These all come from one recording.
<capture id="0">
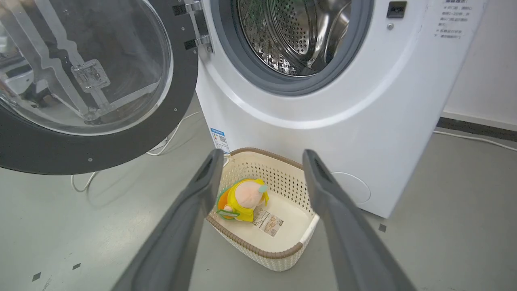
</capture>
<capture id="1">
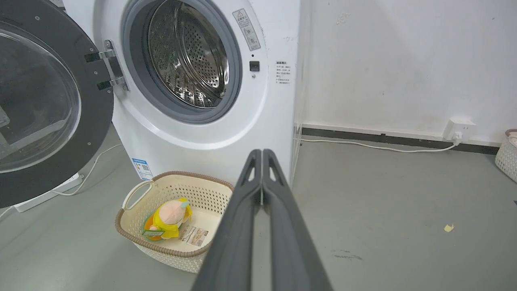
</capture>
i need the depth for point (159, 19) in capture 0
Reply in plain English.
The estimated depth of point (159, 19) in capture 0 from the camera is 41.3 centimeters.
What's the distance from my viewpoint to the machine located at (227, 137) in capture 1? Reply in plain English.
The camera is separated from the machine located at (227, 137) in capture 1 by 57.8 centimeters.
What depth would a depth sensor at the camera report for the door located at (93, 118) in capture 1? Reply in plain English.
The door located at (93, 118) in capture 1 lies at roughly 52.3 centimeters from the camera.
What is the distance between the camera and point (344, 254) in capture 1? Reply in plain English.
The z-distance from the camera to point (344, 254) in capture 1 is 56.4 centimeters.
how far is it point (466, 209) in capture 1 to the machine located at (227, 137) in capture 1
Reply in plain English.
Measured in 3D, the distance from point (466, 209) in capture 1 to the machine located at (227, 137) in capture 1 is 85.0 centimeters.
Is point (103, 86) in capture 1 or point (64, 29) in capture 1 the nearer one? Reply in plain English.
Of point (103, 86) in capture 1 and point (64, 29) in capture 1, the shallower in depth is point (64, 29) in capture 1.
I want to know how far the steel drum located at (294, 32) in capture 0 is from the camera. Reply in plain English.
The steel drum located at (294, 32) in capture 0 sits 70.9 centimeters from the camera.
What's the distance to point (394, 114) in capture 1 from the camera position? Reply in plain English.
Point (394, 114) in capture 1 sits 91.3 centimeters from the camera.
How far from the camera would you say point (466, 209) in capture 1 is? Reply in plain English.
The image puts point (466, 209) in capture 1 at a depth of 64.8 centimeters.
